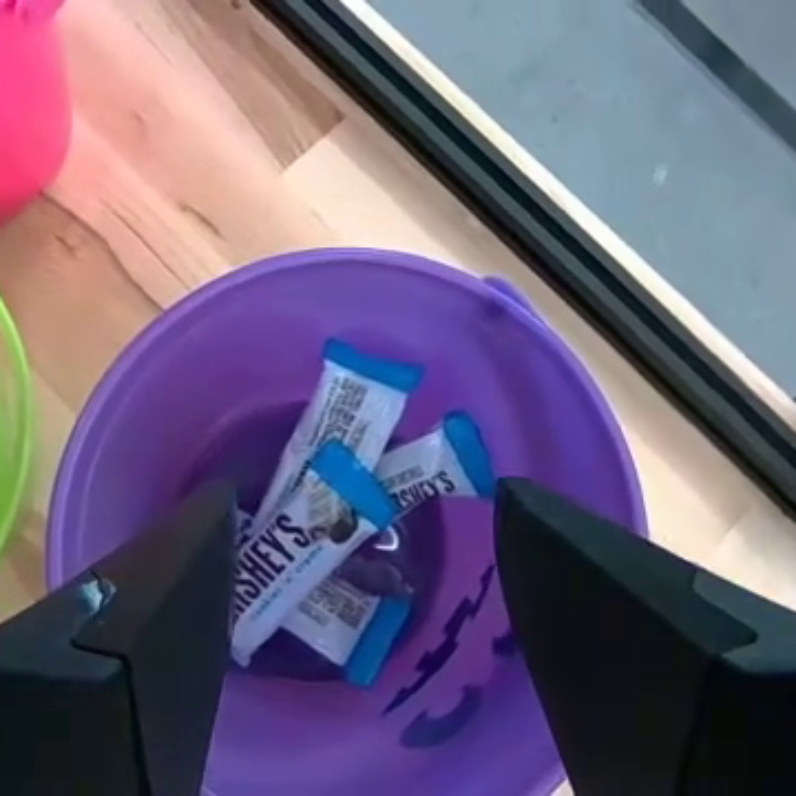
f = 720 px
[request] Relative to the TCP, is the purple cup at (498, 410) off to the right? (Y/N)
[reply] Y
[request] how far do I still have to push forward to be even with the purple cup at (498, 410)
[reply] Roughly 11 cm ahead of the tips.
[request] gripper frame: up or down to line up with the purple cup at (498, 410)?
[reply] Shift down.
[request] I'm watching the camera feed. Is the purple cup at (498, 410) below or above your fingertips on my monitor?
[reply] The purple cup at (498, 410) appears above the fingertips in the picture.
